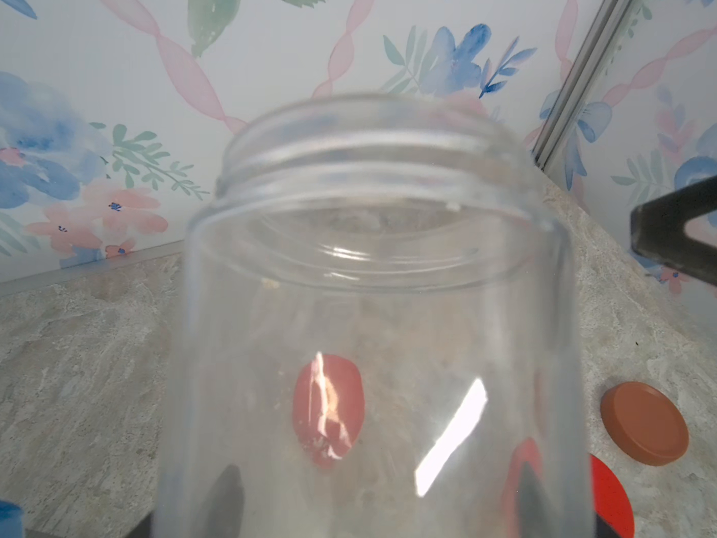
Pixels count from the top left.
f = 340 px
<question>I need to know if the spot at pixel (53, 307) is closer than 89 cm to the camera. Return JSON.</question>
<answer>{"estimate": true}</answer>
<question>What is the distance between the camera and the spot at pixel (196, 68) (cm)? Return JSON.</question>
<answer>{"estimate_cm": 38.8}</answer>
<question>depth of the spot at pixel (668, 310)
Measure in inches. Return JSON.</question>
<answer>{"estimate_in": 18.4}</answer>
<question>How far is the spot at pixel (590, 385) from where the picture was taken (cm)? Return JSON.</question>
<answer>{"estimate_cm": 39.7}</answer>
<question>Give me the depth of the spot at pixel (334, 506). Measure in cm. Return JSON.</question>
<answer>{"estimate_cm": 17.4}</answer>
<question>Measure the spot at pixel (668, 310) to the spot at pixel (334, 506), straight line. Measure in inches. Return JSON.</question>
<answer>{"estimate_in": 21.4}</answer>
